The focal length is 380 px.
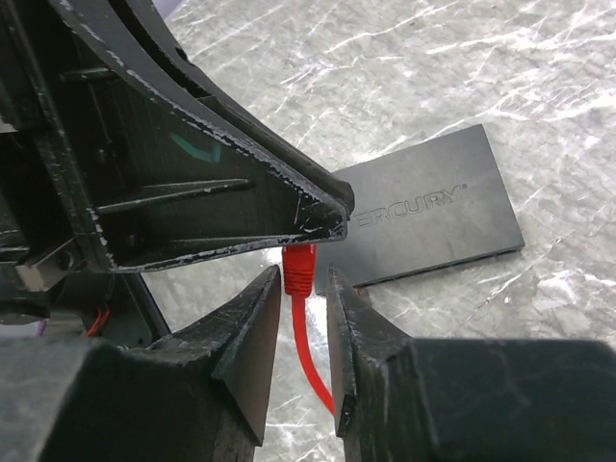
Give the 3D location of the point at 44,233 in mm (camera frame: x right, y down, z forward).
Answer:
(-85, 1, 118)

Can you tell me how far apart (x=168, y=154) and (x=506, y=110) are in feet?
0.946

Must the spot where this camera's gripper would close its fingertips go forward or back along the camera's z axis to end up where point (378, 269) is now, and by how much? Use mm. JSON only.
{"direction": "forward", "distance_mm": 144}

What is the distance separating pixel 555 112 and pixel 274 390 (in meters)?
0.325

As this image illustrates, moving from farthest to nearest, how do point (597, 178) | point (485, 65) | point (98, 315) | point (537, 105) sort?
point (98, 315), point (485, 65), point (537, 105), point (597, 178)

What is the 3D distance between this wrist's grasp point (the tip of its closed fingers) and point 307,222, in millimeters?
27

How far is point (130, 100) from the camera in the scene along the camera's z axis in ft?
0.378

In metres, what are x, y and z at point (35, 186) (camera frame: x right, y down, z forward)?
(-0.087, -0.013, 0.117)

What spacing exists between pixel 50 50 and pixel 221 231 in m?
0.071

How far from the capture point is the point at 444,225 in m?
0.283

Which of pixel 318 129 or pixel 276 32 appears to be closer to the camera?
pixel 318 129

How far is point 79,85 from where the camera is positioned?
110 mm

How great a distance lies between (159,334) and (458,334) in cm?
28.3

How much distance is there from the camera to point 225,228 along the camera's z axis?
13.4 cm

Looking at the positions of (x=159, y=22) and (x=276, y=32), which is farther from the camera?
(x=276, y=32)

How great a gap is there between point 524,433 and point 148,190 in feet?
0.410

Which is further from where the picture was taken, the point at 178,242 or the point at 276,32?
the point at 276,32

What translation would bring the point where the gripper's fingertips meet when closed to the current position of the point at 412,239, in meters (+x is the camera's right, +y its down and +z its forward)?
(0.080, -0.011, 0.140)

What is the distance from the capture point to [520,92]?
1.018 feet

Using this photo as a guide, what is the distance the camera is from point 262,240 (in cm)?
13.4

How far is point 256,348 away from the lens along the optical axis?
0.326 ft

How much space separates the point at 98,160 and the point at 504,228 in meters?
0.253

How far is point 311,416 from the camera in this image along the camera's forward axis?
0.310 meters

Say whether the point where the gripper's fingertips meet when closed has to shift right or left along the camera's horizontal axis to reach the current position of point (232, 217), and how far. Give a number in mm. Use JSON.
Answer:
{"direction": "left", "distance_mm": 23}

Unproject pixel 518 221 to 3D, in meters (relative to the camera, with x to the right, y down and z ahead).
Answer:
(0.156, -0.005, 0.288)

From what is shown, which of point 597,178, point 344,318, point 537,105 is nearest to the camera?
point 344,318

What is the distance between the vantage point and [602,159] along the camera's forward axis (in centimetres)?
27.8
